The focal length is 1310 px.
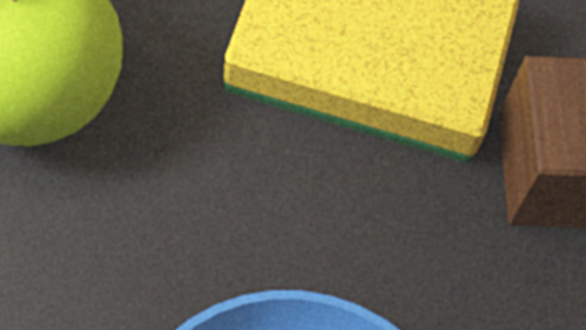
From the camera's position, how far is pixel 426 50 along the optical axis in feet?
1.661

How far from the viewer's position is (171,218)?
496mm

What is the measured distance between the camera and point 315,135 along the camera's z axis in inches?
20.31

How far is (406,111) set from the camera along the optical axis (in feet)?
1.624

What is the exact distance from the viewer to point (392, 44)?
50.6 cm

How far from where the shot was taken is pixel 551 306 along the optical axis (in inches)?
19.43

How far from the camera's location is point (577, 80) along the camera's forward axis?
0.479 metres
